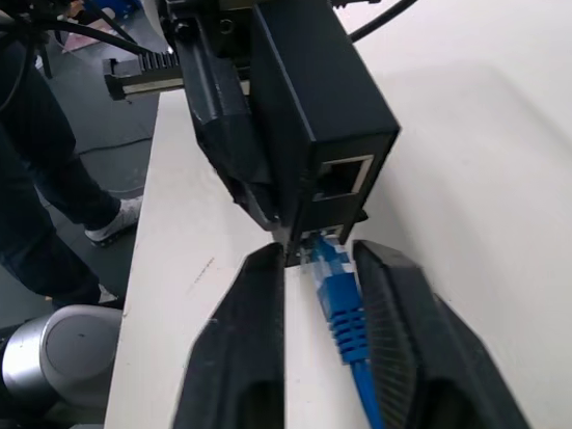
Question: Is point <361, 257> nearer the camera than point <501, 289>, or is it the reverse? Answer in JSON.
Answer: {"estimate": "point <361, 257>"}

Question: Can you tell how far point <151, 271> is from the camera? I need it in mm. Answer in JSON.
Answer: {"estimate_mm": 212}

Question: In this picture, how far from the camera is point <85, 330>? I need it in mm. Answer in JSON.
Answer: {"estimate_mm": 312}

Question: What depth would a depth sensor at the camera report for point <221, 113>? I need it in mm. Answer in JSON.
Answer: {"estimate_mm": 107}

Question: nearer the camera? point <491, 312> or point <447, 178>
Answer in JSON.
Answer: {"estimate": "point <491, 312>"}

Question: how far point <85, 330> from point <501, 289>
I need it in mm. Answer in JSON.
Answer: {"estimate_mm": 290}

